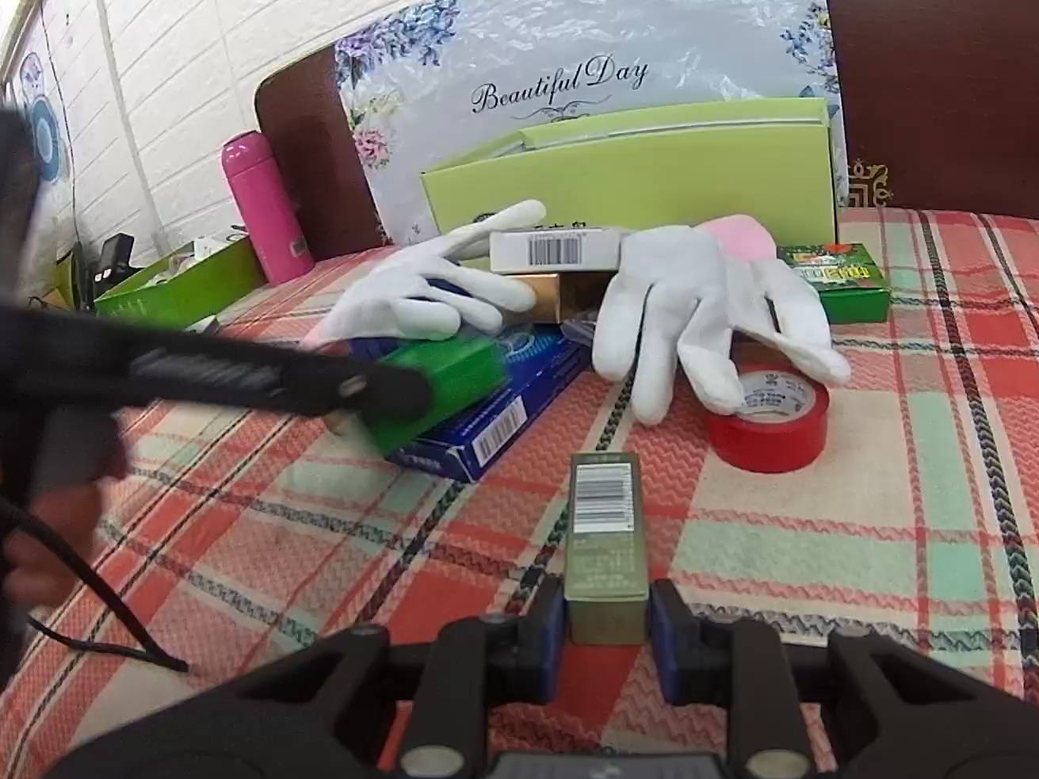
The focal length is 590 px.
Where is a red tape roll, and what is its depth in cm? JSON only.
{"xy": [776, 432], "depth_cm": 20.1}
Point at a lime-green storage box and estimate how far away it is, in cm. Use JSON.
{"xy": [230, 274], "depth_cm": 59.7}
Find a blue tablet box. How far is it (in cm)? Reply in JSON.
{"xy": [459, 449], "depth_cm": 22.5}
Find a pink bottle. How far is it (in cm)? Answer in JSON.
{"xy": [252, 170], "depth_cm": 54.1}
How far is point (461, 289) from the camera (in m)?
0.27
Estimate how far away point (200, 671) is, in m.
0.17
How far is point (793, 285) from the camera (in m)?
0.26
